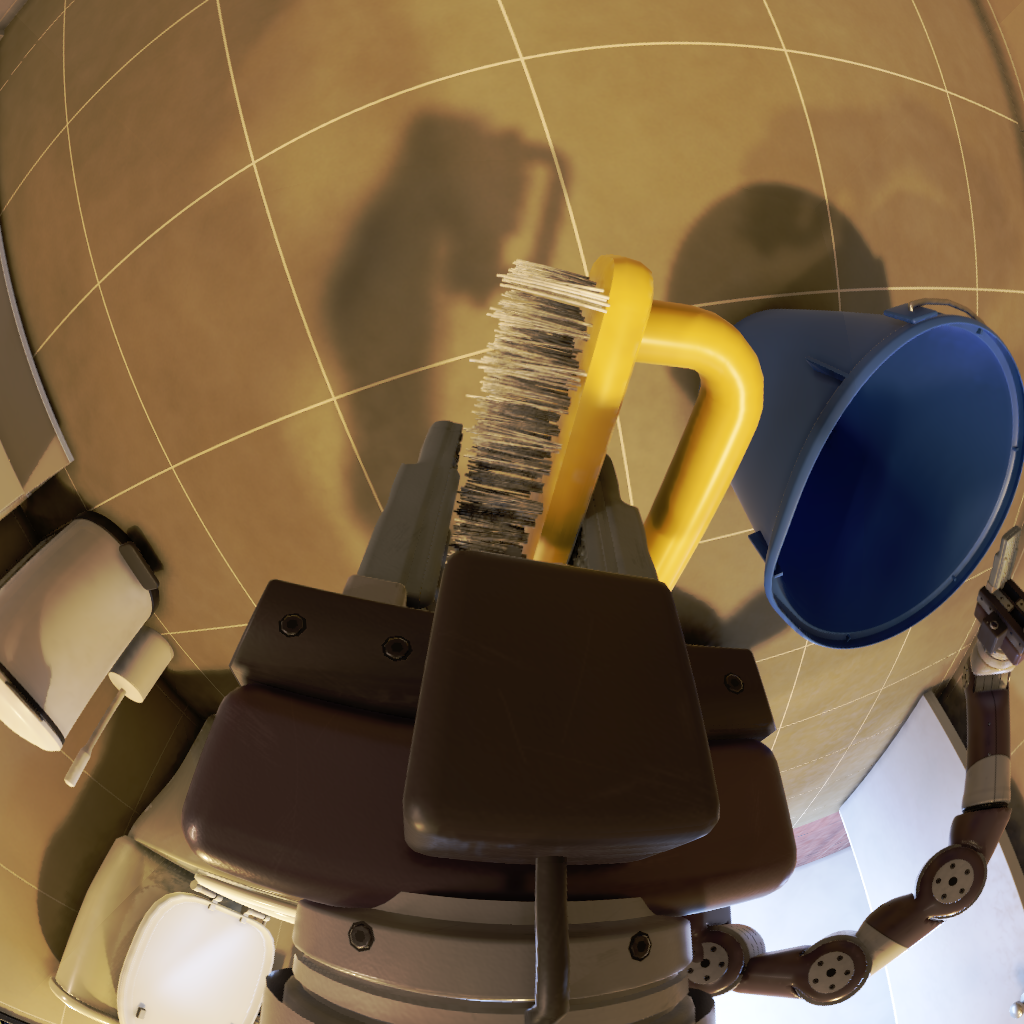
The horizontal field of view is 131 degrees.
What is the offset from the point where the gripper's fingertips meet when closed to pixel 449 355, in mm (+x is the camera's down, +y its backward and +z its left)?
(-148, -287, 66)

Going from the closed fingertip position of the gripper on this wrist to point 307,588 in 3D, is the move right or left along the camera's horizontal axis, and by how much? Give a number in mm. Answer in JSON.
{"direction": "left", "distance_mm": 37}

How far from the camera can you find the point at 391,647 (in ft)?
0.22

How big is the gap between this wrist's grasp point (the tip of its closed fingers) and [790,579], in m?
0.31

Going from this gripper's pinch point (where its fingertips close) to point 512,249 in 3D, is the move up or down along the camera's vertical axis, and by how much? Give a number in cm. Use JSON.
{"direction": "up", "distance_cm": 24.1}

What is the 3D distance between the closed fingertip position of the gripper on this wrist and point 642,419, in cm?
35.8

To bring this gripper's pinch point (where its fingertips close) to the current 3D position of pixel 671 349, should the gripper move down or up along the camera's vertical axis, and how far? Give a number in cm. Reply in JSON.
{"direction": "up", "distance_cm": 2.7}

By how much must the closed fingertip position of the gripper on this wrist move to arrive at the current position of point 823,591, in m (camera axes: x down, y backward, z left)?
(0.089, -0.183, -0.287)

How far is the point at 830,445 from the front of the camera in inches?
18.07

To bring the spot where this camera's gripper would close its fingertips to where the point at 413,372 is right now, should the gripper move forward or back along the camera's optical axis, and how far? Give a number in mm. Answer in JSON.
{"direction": "forward", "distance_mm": 297}

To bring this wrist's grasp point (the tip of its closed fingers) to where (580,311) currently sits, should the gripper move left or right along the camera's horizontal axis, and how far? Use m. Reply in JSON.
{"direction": "right", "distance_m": 0.019}

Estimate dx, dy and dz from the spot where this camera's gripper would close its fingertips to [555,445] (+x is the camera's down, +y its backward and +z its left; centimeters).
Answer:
(-0.2, 4.5, -1.0)

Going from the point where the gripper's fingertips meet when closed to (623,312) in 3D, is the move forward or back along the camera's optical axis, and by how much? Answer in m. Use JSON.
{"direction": "back", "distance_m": 0.066}

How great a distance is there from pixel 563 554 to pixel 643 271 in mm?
78

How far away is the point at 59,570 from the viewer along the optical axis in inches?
17.43

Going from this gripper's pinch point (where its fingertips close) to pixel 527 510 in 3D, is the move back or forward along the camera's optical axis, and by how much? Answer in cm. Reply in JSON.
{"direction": "back", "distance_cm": 3.5}

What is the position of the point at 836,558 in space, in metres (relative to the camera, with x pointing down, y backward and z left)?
(0.047, -0.372, -0.330)

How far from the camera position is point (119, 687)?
0.60 metres

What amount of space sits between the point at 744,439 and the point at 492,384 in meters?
0.07

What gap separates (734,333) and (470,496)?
0.280 feet
